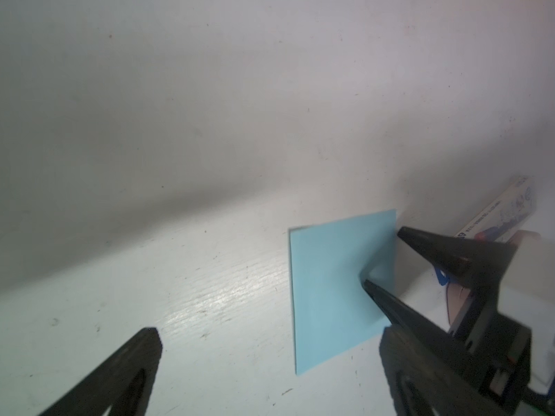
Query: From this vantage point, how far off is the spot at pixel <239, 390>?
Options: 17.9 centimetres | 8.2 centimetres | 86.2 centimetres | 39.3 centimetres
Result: 17.9 centimetres
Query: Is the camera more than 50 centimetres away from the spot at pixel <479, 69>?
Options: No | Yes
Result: No
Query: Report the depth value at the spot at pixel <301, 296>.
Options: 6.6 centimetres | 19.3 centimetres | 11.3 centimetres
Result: 19.3 centimetres
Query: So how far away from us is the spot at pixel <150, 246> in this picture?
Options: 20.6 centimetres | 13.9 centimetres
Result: 13.9 centimetres
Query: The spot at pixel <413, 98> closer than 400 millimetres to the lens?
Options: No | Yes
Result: Yes
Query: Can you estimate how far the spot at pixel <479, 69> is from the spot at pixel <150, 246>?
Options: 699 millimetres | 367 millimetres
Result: 367 millimetres
